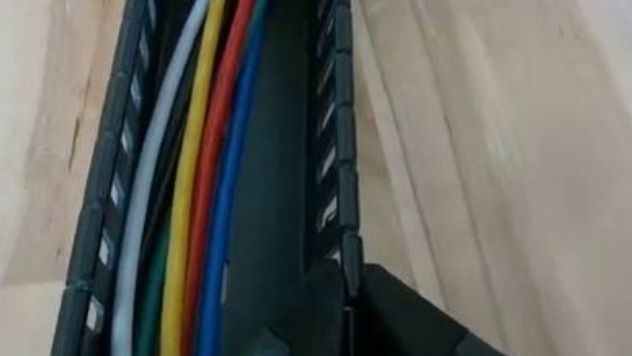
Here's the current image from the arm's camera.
- From the camera's point of view, is the point at <394, 126> or the point at <0, 315> farther away?
= point at <394, 126>
- What's the depth of the point at <526, 124> in this frame? Measure in centimetres. Just the number.
= 17.9
- I want to know how far the point at <526, 124> is from the point at <469, 10>. Measure in centimetres. Just the number.
= 5.0
- How much distance separates the camera from the point at <270, 306>? Measure in centimetres. Just the number.
= 13.7
- closer one? the point at <588, 152> / the point at <273, 342>
= point at <273, 342>
- Distance of the point at <0, 315> relative to the point at <394, 126>? Measure in centimetres. Just the number.
= 12.3
